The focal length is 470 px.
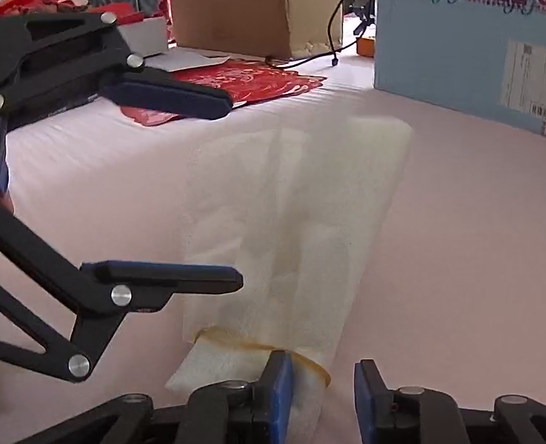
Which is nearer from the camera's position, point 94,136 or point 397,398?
point 397,398

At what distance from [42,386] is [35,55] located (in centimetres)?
14.7

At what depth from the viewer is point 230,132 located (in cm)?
45.0

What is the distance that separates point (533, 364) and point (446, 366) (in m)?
0.042

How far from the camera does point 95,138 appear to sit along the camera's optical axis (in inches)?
18.78

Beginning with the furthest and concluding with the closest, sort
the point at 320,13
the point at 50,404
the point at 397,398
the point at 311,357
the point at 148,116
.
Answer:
the point at 320,13
the point at 148,116
the point at 50,404
the point at 311,357
the point at 397,398

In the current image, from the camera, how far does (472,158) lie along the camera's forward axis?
14.58 inches

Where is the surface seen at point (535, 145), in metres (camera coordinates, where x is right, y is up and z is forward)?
(0.249, 0.078, 0.394)

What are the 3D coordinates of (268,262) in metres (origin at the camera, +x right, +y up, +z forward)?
(-0.002, -0.015, 0.176)

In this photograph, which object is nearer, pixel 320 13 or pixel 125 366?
pixel 125 366

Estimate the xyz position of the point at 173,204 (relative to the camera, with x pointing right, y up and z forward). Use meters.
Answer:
(-0.072, 0.013, 0.332)

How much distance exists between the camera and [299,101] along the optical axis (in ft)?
1.741

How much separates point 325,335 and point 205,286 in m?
0.046

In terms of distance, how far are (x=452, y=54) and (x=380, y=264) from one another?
1.084ft

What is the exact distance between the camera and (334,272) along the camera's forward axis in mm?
168

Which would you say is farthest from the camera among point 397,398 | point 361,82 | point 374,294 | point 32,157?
point 361,82

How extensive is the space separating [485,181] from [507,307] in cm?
14.9

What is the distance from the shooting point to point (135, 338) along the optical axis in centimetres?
21.7

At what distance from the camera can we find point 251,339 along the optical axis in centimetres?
16.6

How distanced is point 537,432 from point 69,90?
0.631ft

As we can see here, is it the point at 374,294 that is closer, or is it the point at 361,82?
the point at 374,294

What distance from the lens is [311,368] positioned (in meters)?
0.152

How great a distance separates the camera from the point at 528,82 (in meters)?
0.409
